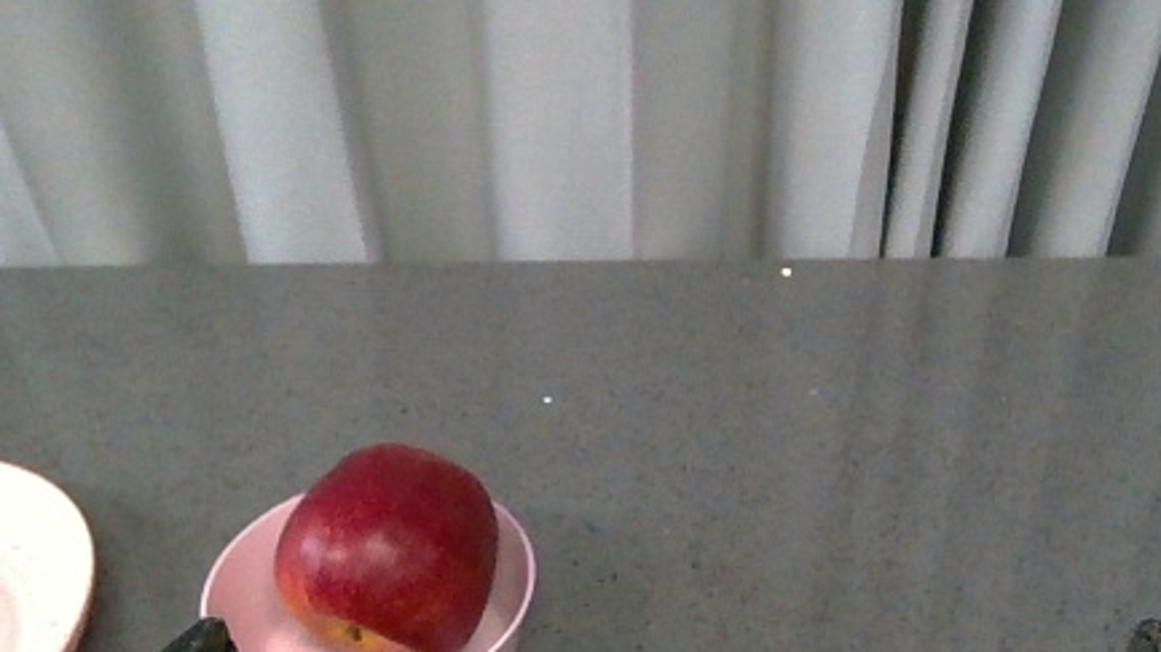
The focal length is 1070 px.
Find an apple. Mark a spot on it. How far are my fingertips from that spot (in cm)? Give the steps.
Where the fingertips would meet: pixel (674, 650), depth ≈ 10.0 cm
Apple: pixel (384, 556), depth ≈ 36.6 cm
Forward = object depth - fingertip depth = 36.6 - 10.0 = 26.6 cm
Right of the fingertips ≈ -7.8 cm
Down from the fingertips ≈ 2.8 cm
Distance = sqrt(forward^2 + right^2 + down^2) = sqrt(26.6^2 + (-7.8)^2 + 2.8^2) = 27.9 cm
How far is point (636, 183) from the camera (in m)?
0.697
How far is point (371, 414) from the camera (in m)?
0.574
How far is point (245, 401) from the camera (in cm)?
58.8
